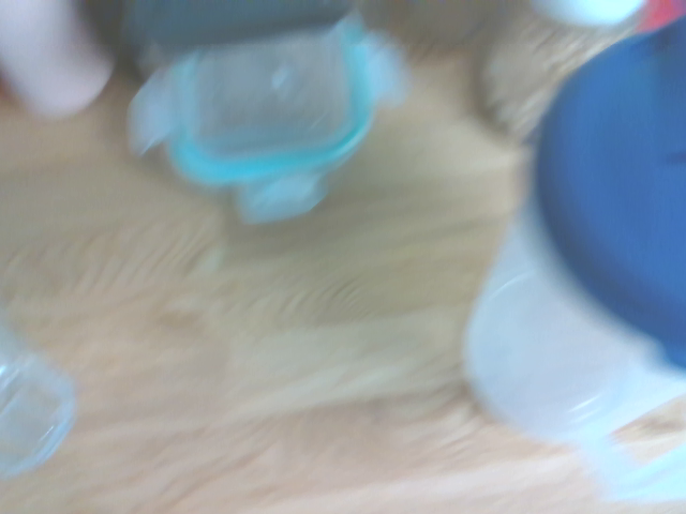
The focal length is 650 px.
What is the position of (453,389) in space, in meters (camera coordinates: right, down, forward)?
(0.068, 0.087, 0.407)

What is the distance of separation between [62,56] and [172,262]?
0.528ft

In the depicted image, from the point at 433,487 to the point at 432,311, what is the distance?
110 mm

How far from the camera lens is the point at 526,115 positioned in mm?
469

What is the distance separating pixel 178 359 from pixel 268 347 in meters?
0.057

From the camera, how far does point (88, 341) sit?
418mm

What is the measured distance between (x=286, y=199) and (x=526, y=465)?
22.2 centimetres

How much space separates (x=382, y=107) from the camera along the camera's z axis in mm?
498

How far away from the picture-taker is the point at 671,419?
0.399m

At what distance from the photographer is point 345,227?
45.7cm

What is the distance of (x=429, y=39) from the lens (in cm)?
51.9

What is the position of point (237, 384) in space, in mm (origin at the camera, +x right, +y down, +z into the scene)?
(-67, 84, 410)

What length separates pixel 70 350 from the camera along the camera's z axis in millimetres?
415

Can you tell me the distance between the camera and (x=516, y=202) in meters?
0.462

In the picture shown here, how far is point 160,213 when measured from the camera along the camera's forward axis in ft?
1.503

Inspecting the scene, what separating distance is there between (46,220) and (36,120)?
0.086 m

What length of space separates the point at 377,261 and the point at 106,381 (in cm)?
19.0

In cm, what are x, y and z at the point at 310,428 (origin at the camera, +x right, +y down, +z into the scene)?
(-2.1, 10.9, 39.8)
